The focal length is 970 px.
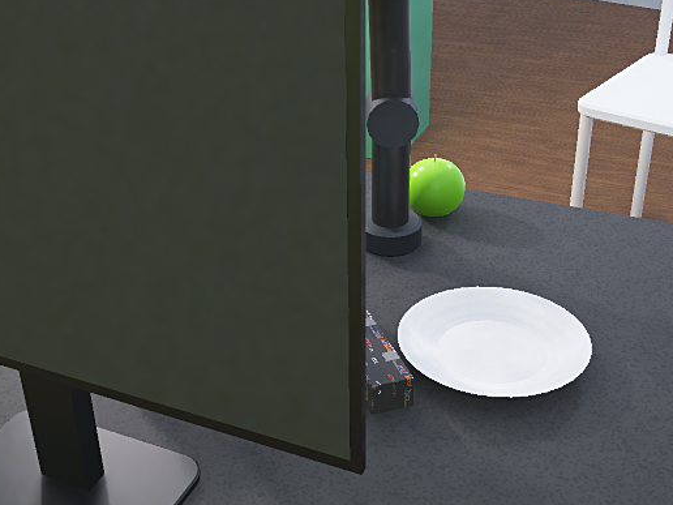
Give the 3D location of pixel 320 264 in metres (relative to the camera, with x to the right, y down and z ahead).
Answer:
(-0.011, 0.008, 0.631)

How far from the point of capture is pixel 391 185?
1216mm

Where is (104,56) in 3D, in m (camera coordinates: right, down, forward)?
(-0.151, -0.128, 0.620)

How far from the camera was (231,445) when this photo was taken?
94.4 centimetres

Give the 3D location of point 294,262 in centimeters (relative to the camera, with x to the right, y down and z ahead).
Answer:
(-2.8, 0.7, 63.9)

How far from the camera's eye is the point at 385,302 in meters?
1.161

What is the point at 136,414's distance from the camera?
985 millimetres

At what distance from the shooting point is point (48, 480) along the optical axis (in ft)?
2.913

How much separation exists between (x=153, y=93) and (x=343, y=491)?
439mm

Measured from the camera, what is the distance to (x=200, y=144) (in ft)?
2.044

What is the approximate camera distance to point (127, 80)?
2.040ft

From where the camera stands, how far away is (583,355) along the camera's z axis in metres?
1.034

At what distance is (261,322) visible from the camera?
2.219 feet
